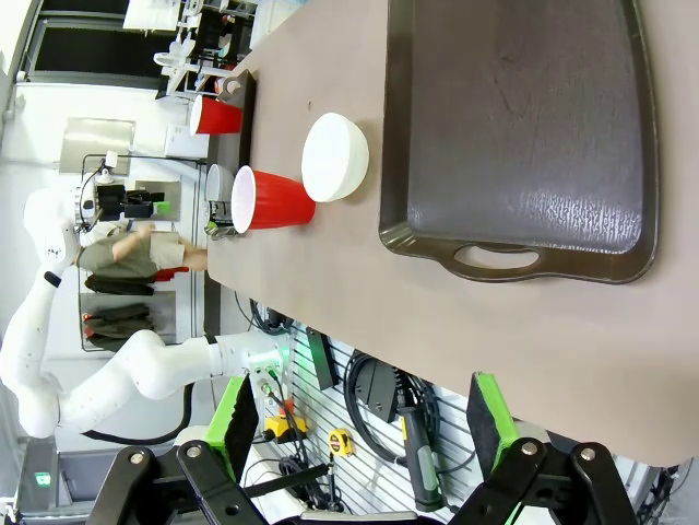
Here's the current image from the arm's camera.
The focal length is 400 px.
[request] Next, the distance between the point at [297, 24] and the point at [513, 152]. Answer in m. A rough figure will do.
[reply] Around 0.56 meters.
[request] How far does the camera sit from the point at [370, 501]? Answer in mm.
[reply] I'd say 734 millimeters.
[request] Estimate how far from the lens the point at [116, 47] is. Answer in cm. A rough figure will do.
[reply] Its depth is about 292 centimeters.
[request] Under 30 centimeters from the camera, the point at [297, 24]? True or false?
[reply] false
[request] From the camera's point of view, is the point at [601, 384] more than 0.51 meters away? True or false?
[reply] false
